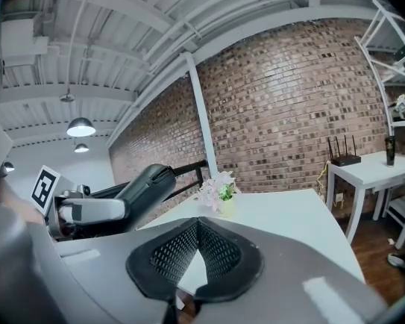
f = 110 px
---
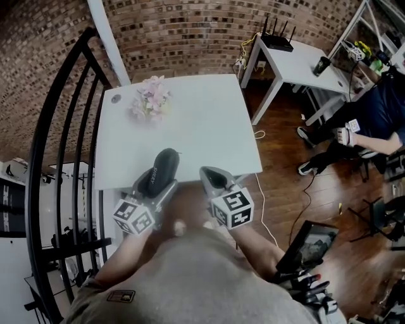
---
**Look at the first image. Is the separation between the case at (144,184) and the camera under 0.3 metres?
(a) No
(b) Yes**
b

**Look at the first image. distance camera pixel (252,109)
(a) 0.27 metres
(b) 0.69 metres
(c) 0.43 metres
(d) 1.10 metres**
d

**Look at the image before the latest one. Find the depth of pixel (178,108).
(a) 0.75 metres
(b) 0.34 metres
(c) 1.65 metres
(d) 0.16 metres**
c

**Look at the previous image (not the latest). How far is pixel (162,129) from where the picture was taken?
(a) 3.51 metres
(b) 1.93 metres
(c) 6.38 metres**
b

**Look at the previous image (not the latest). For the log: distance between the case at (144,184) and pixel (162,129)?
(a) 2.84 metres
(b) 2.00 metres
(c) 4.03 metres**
b

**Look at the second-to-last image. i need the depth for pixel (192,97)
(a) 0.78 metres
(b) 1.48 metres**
b

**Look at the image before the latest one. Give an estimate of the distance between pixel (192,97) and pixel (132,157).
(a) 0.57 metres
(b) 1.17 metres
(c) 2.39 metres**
c

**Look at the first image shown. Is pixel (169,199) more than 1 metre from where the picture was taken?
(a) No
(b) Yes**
b

